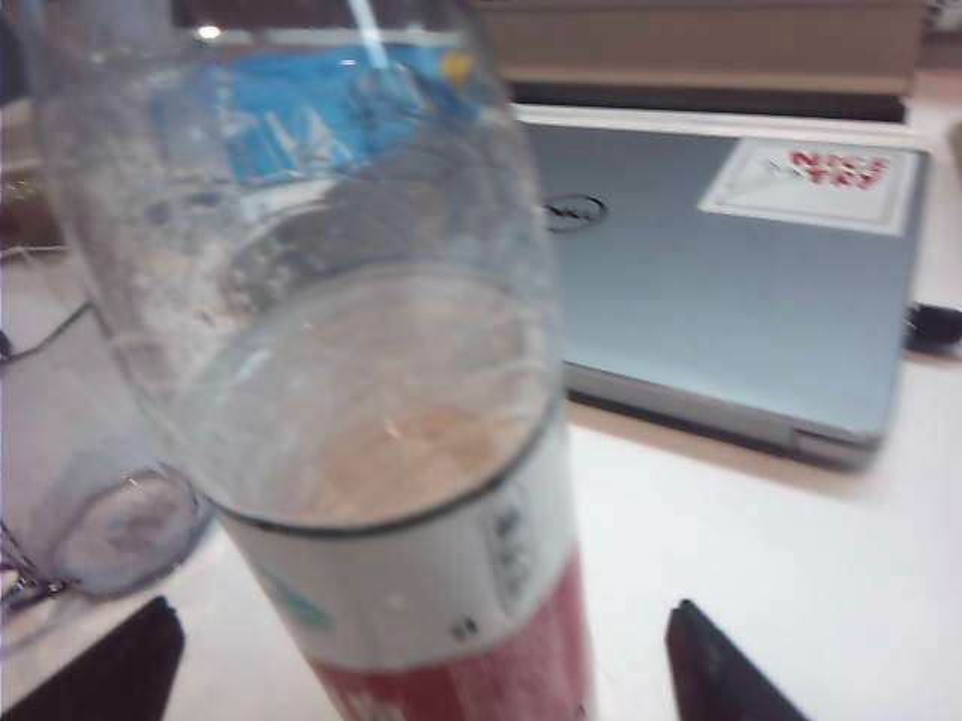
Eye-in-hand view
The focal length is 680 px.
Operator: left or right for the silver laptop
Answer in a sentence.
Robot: To bring the tool in line with the silver laptop, nudge it right.
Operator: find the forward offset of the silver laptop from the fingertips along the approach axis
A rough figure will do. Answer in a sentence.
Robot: Ignoring sideways offset, the silver laptop is ahead of the fingertips along the gripper's axis by 186 mm.
